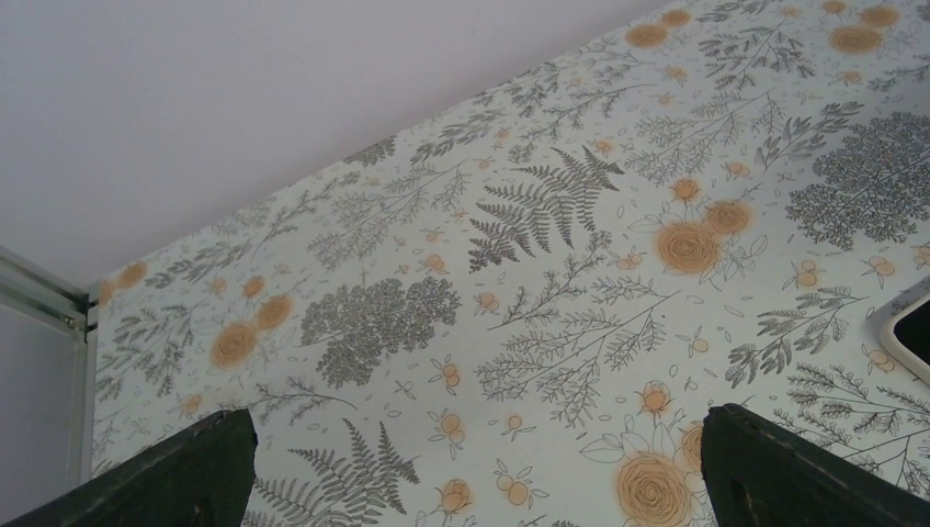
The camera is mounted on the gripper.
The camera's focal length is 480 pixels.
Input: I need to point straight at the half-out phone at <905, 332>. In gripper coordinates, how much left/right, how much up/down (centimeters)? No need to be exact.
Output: Right 26 cm, down 9 cm
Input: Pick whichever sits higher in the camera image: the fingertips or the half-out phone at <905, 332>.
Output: The half-out phone at <905, 332>
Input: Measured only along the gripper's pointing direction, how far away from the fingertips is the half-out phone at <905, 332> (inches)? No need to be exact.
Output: Approx. 7 in
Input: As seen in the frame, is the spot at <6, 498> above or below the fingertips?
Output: Below
